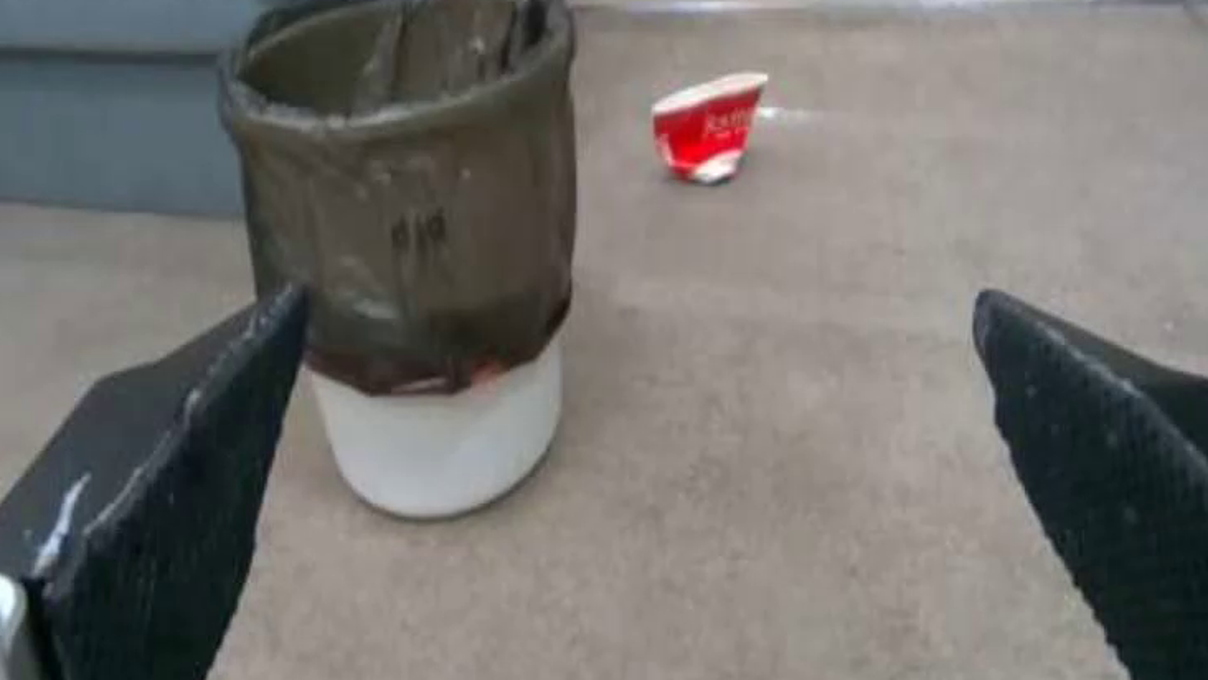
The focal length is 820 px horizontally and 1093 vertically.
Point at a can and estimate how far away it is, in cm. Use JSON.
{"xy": [419, 258], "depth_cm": 50.3}
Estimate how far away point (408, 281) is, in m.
0.506
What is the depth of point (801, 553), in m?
0.551
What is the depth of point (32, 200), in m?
1.110
